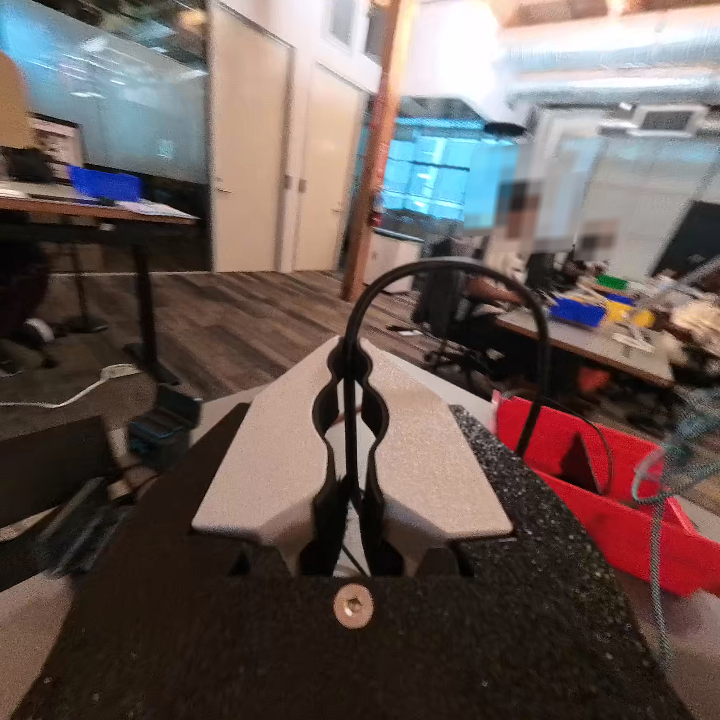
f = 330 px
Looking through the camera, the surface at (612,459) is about 22.3 inches away.
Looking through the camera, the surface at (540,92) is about 179.9 inches away.
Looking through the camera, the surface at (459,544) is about 2.4 inches away.
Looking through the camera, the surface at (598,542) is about 17.0 inches away.
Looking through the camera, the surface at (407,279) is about 197.5 inches away.
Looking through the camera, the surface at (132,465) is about 16.7 inches away.
